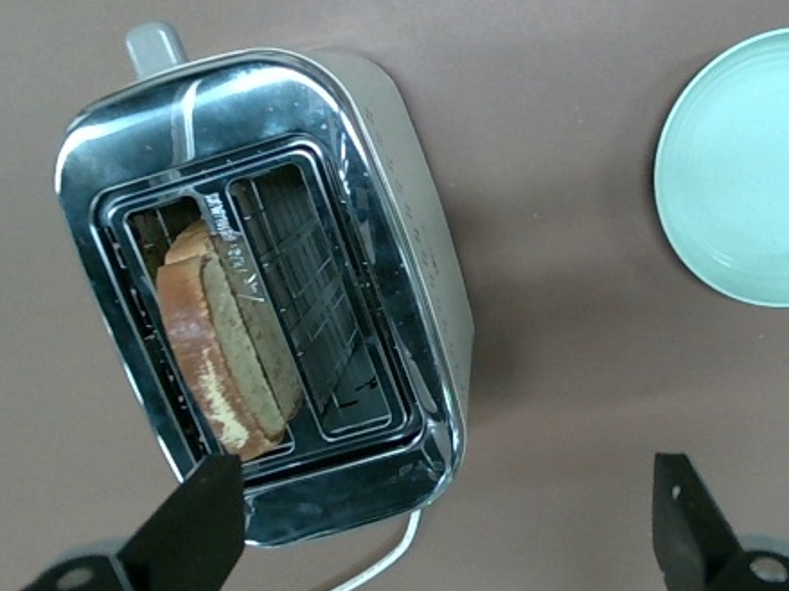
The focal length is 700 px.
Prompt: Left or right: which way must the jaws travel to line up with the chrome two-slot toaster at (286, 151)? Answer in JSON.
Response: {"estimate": "left"}

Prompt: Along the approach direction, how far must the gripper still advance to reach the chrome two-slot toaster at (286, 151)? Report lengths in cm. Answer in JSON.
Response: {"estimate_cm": 16.0}

